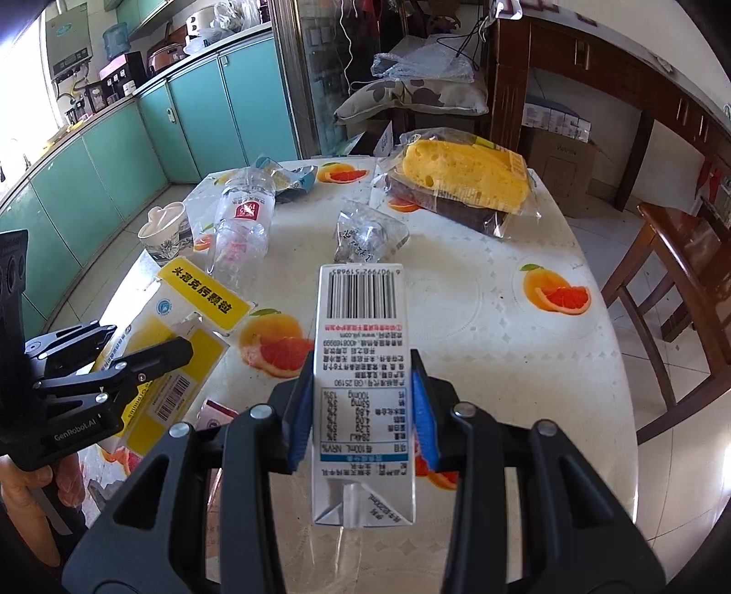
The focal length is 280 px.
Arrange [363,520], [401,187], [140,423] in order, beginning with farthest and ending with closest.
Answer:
[401,187] → [140,423] → [363,520]

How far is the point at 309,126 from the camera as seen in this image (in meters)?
0.700

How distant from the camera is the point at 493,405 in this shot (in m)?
0.153

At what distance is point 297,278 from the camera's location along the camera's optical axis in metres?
0.237

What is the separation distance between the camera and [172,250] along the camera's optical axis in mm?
201

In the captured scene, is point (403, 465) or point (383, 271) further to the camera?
point (383, 271)

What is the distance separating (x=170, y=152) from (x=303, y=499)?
6.064 feet

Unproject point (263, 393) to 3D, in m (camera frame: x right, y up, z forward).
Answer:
(-0.068, -0.072, 0.172)

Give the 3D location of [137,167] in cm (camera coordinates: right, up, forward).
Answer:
(-141.4, 74.8, 121.2)

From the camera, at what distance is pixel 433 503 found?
0.392 ft

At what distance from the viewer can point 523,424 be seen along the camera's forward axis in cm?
14.1

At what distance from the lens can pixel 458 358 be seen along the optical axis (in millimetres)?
177

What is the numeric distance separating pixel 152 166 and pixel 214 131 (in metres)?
0.713

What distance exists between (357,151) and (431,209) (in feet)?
1.970

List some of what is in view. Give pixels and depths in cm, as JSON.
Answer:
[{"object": "white milk carton", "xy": [361, 366], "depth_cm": 10.2}]

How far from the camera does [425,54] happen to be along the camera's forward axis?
66.1 cm

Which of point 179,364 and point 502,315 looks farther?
point 502,315

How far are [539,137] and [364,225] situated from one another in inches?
38.84
